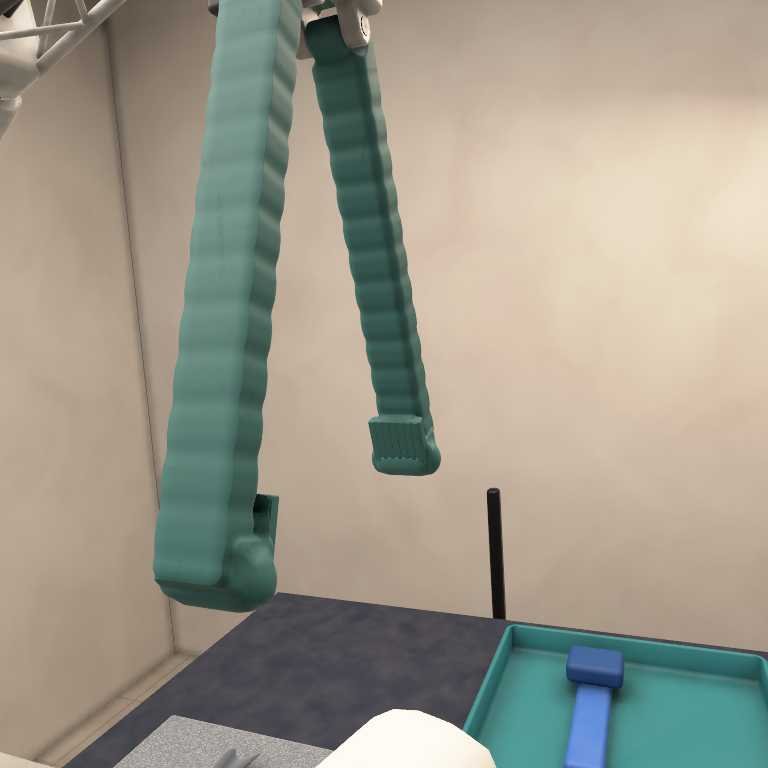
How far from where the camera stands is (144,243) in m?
2.316

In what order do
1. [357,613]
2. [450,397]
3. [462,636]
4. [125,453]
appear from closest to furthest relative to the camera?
[462,636], [357,613], [450,397], [125,453]

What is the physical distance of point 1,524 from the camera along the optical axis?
6.095 feet

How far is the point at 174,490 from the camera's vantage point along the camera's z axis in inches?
9.73

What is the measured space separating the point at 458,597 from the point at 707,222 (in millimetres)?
1298

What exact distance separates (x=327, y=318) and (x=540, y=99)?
2.927ft

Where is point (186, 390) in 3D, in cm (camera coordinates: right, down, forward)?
(-7.8, 0.3, 25.4)

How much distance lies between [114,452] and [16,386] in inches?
17.36

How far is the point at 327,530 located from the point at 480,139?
132.9 cm

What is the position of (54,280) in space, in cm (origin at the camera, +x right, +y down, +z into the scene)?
(-104.5, -32.8, 203.9)

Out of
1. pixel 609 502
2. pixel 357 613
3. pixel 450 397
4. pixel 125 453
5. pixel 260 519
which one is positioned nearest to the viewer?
pixel 260 519

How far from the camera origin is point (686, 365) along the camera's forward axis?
5.576ft

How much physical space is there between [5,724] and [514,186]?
2.123 metres

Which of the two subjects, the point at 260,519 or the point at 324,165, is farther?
the point at 324,165

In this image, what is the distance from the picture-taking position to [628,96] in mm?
1668

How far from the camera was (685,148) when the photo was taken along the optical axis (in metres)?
1.635

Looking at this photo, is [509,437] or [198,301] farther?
[509,437]

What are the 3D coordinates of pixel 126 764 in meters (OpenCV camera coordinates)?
(-0.321, 0.474, 0.801)

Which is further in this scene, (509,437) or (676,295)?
(509,437)

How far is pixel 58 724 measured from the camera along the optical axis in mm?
2023

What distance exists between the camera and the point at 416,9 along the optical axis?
1844 millimetres

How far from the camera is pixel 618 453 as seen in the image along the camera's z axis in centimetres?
179.4

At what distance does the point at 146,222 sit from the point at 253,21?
2213 mm
